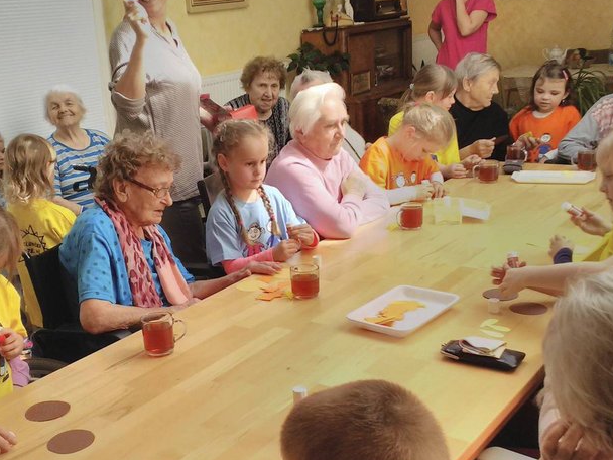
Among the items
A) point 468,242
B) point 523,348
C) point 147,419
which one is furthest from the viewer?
point 468,242

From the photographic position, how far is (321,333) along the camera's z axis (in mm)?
2065

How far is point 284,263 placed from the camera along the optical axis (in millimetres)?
2687

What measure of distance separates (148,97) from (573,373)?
2662 mm

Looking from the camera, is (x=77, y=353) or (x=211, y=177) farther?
(x=211, y=177)

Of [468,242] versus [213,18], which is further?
[213,18]

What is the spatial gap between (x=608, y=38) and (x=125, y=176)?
6.74 meters

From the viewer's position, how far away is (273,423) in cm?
162

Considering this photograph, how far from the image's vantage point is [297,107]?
331 cm

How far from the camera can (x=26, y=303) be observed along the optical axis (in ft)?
9.42

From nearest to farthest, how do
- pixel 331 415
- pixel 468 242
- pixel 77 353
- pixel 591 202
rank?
pixel 331 415 < pixel 77 353 < pixel 468 242 < pixel 591 202

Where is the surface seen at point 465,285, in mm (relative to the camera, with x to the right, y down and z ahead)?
(493, 176, 2407)

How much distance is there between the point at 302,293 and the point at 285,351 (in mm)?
381

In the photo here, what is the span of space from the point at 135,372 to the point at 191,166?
5.86ft

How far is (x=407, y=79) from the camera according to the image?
309 inches

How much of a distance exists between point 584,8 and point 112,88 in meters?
6.18

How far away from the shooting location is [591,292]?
110 cm

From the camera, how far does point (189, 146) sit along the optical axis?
354 centimetres

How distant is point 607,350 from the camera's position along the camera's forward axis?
104cm

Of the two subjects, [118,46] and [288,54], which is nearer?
[118,46]

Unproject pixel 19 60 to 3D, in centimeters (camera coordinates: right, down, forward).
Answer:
(-179, -106, 474)

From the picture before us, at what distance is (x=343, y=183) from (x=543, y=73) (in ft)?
6.43

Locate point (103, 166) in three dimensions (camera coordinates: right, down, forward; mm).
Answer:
(-668, -207, 2494)
